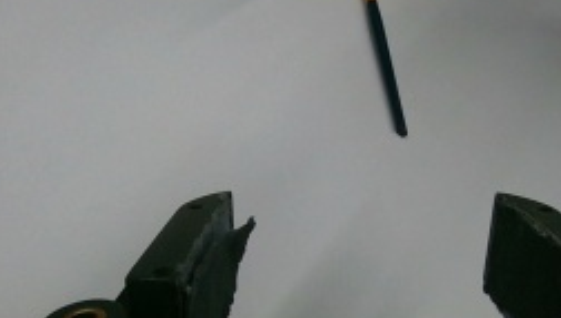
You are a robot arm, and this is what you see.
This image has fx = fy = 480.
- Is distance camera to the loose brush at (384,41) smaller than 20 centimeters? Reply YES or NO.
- NO
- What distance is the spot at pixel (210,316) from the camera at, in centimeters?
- Looks like 8.1 centimeters.
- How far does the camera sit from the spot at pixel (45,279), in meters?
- I'd estimate 0.184 meters.
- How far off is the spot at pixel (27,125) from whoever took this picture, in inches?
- Roughly 9.1 inches from the viewpoint.
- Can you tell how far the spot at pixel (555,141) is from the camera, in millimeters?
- The spot at pixel (555,141) sits about 257 millimeters away.
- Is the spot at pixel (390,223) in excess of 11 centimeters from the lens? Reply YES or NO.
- YES
